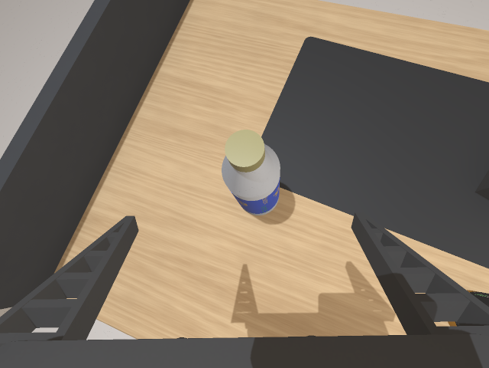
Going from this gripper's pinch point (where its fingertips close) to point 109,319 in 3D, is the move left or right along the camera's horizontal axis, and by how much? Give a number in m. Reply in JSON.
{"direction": "left", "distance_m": 0.170}

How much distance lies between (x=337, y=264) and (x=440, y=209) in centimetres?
14.2

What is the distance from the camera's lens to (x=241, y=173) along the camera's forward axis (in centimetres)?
21.6

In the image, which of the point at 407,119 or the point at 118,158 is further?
the point at 118,158

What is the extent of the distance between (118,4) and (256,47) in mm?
194

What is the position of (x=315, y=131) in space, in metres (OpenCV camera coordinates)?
(0.098, -0.073, 0.368)

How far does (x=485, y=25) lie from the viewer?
136.3 cm

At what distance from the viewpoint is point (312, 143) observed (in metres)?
0.363

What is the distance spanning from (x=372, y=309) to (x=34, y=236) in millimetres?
402

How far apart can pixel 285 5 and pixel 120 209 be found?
1.328 ft

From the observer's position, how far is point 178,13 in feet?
1.434

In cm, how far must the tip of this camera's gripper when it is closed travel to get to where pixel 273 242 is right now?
21.2

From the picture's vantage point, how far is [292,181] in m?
0.353

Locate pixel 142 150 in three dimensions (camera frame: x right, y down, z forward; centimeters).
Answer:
(-15.0, -4.9, 39.2)

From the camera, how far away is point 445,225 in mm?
318

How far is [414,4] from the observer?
1444 millimetres

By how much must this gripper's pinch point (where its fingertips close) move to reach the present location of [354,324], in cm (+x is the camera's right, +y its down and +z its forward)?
(12.5, 14.0, 16.8)

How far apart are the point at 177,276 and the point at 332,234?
20.3 cm

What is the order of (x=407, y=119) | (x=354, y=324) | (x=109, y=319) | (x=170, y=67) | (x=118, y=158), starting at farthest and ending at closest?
(x=170, y=67), (x=118, y=158), (x=407, y=119), (x=109, y=319), (x=354, y=324)

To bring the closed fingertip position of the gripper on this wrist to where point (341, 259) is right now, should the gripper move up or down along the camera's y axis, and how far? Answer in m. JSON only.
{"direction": "down", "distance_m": 0.072}

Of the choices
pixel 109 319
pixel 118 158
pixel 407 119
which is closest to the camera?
pixel 109 319

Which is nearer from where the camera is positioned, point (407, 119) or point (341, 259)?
point (341, 259)

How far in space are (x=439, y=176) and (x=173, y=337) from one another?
0.382 meters

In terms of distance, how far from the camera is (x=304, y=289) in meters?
0.318

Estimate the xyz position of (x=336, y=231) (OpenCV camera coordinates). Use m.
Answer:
(0.114, 0.058, 0.331)

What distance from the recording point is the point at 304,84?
388 mm
